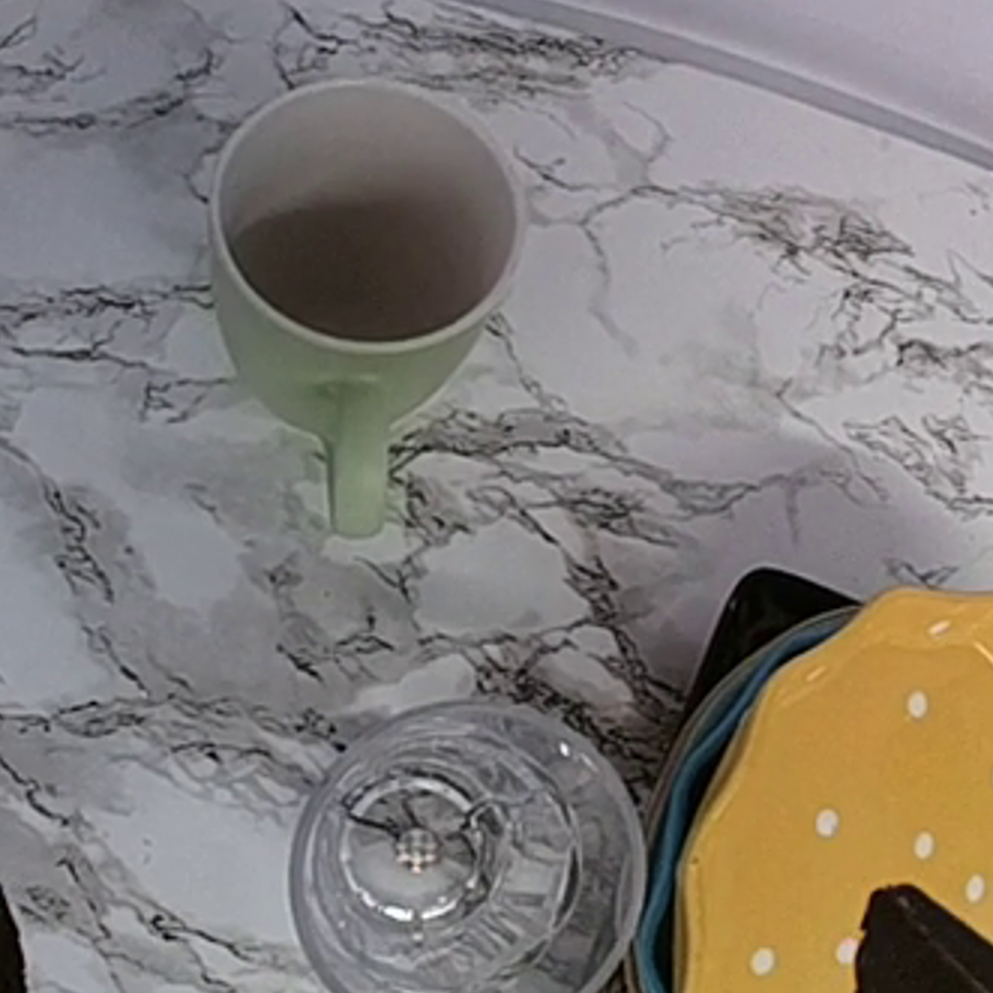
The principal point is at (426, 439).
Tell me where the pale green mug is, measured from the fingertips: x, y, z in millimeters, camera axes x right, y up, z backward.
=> [-20, 122, -206]
